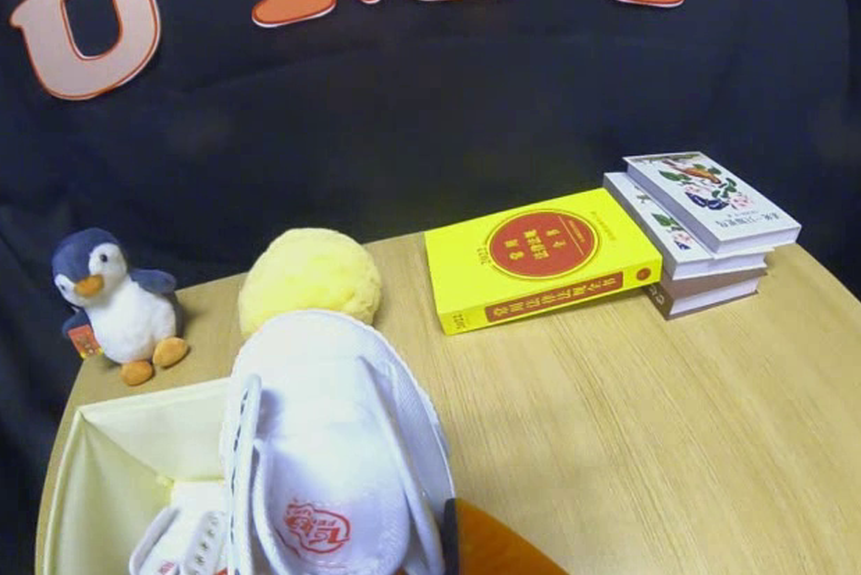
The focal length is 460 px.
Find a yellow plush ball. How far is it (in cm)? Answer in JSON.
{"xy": [310, 273], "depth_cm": 44.5}
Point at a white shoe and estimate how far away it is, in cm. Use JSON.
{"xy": [335, 450], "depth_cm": 13.4}
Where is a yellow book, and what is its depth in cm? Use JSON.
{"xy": [545, 255], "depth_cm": 51.7}
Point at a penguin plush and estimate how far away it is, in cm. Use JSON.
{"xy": [124, 297], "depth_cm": 47.1}
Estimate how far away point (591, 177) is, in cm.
70.5
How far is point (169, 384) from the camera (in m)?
0.50
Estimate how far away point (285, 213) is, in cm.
70.7
